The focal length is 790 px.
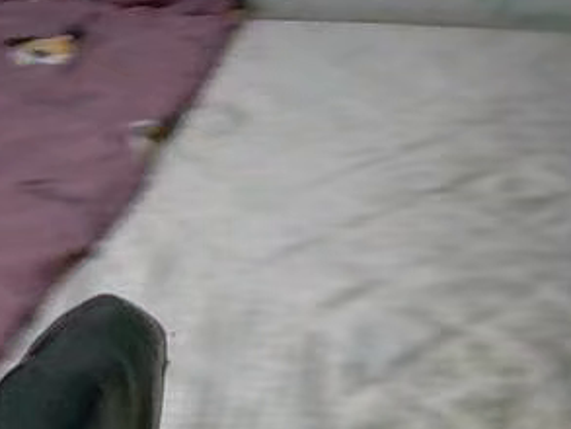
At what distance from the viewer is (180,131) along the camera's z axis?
3.379 ft

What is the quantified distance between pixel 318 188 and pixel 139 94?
0.30 meters

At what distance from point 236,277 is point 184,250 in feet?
0.25

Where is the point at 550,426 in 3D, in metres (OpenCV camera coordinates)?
(0.202, 0.161, 0.588)

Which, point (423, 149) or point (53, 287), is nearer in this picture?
point (53, 287)

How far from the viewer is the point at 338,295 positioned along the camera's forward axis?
73.6 centimetres

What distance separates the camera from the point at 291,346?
67.6 cm

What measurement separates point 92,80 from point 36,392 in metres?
1.07

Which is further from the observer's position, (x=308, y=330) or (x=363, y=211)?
(x=363, y=211)

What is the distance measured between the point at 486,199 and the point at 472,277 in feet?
0.48

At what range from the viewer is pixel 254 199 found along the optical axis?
0.89 m

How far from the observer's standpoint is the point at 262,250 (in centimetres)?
80.4

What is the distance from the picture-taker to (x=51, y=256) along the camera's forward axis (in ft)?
2.53

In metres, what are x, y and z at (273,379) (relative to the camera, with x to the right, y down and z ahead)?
(-0.010, 0.135, 0.643)

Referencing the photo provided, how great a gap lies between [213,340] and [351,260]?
0.17 metres

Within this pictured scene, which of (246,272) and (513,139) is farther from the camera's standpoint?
(513,139)

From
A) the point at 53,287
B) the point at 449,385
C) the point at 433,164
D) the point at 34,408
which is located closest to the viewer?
the point at 34,408

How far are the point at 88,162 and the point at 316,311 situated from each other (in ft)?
1.14

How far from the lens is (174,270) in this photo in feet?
2.56

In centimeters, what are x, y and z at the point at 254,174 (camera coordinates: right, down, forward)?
(-3.6, -4.4, 93.2)

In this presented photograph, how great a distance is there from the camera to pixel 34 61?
1.17 metres

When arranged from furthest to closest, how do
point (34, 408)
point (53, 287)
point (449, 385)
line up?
point (53, 287) → point (449, 385) → point (34, 408)

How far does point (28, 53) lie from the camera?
118.6 cm
